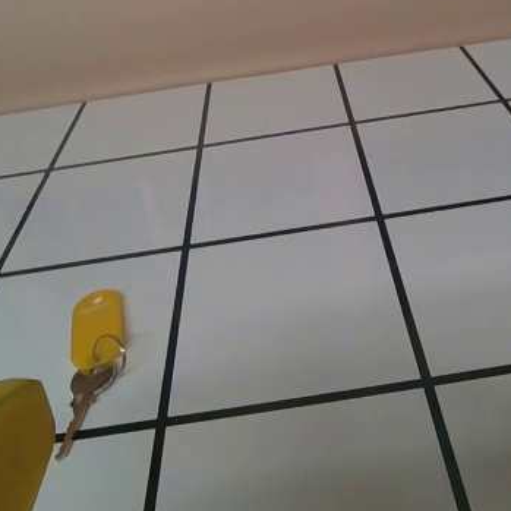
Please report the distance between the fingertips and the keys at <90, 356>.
18 cm
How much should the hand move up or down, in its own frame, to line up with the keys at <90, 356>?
down: 10 cm
